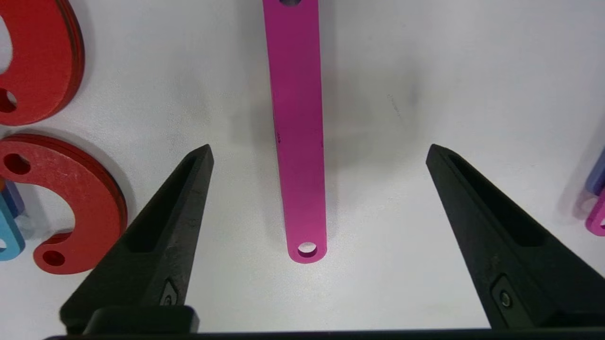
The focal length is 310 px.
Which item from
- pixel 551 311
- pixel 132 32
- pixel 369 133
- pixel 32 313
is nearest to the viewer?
pixel 551 311

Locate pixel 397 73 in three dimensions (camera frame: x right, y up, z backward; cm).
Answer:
(4.2, 4.0, -13.0)

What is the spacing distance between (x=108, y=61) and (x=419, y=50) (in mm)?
127

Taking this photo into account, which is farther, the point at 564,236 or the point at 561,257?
the point at 564,236

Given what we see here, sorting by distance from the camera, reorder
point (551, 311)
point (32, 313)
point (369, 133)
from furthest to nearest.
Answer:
point (32, 313)
point (369, 133)
point (551, 311)

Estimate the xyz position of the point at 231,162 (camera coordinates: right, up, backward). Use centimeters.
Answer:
(-3.1, 0.2, -14.2)

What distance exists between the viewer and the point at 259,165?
0.14 m

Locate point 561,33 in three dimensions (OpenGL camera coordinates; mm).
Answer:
(111, 57, -128)

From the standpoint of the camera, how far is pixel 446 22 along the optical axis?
12.3 cm

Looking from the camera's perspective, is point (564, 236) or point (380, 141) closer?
point (380, 141)

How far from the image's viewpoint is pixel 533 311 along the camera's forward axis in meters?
0.07

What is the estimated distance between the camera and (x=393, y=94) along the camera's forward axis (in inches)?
5.26

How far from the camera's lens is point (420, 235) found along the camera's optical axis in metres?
0.17

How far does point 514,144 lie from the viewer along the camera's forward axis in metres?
0.15

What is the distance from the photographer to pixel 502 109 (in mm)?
140

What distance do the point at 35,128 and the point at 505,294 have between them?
0.18 m

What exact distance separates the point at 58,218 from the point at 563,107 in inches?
9.71

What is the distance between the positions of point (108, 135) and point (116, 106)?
0.048ft

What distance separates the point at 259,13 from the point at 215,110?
43 millimetres

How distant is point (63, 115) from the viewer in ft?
0.42

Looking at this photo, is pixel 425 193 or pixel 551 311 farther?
pixel 425 193

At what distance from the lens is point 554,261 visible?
0.232ft

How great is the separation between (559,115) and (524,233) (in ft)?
0.32
